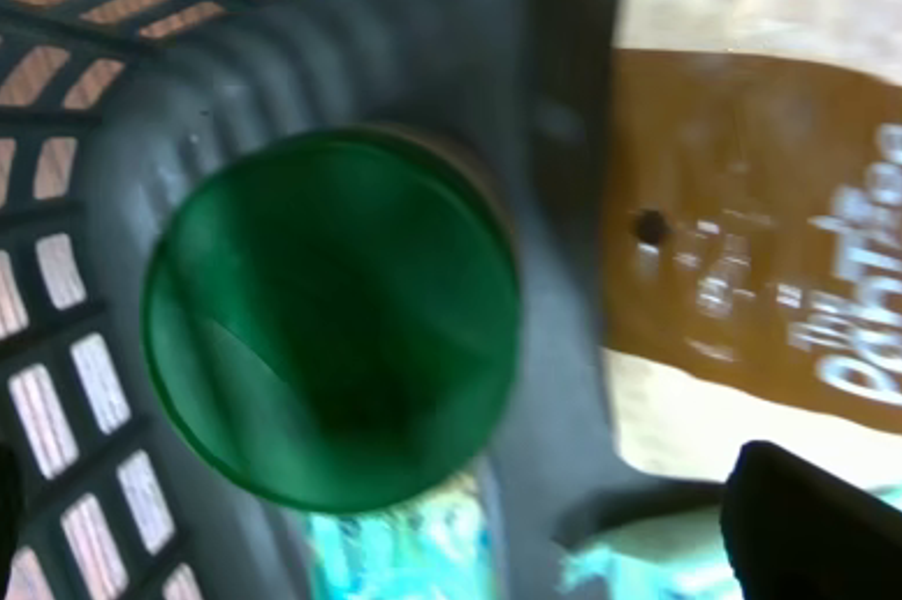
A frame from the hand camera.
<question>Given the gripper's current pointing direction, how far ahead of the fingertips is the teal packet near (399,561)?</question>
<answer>0.06 m</answer>
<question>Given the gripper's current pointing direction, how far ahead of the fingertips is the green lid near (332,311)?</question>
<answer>0.03 m</answer>
